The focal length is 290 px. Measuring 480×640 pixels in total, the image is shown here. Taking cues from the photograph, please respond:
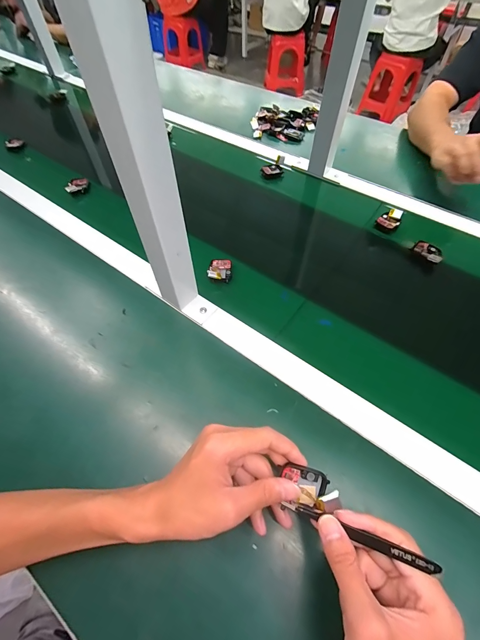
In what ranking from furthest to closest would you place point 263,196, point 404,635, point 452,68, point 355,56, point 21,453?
point 452,68
point 263,196
point 355,56
point 21,453
point 404,635

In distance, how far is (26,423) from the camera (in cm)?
33.9

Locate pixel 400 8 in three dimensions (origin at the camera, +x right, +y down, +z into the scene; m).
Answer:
(0.993, -1.928, 1.778)

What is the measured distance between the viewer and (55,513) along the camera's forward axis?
0.791 ft

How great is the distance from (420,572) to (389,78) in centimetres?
288.3

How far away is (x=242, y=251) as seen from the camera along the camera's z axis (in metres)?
0.70

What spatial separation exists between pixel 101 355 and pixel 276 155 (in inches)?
20.88

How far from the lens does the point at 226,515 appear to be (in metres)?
0.23

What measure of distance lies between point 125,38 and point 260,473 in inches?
13.87

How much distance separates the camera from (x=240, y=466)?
0.28 m

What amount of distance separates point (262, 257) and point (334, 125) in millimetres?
319

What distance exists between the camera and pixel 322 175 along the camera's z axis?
61.3 cm

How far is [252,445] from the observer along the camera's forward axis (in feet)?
0.81

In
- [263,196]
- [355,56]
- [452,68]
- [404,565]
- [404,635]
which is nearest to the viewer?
[404,635]

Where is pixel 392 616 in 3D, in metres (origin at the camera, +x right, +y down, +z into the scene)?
(0.103, 0.201, 0.195)

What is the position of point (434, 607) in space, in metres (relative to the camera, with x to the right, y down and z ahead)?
(0.131, 0.194, 0.194)

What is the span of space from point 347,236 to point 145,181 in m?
0.76

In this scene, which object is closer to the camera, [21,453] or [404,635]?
[404,635]

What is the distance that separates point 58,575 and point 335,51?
75.9cm

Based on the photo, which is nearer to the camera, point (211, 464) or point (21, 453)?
point (211, 464)

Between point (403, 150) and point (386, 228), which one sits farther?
point (403, 150)

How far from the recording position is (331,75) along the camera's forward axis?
1.597 ft

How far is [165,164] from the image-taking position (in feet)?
0.88
